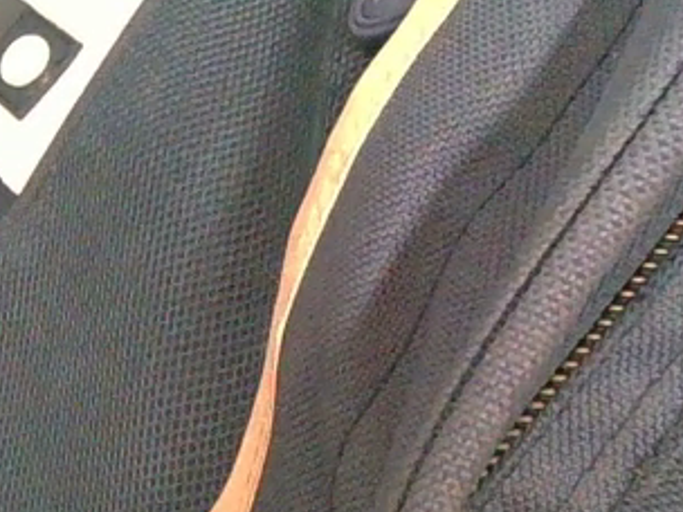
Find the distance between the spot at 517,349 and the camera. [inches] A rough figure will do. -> It's roughly 3 in from the lens.
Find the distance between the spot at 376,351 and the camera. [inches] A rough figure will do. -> It's roughly 4 in from the lens.
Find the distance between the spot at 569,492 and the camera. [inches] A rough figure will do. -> It's roughly 4 in from the lens.
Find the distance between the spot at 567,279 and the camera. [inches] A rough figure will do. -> It's roughly 3 in from the lens.
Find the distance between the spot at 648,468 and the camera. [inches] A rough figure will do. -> It's roughly 4 in from the lens.
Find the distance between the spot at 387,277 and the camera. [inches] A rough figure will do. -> It's roughly 4 in from the lens.
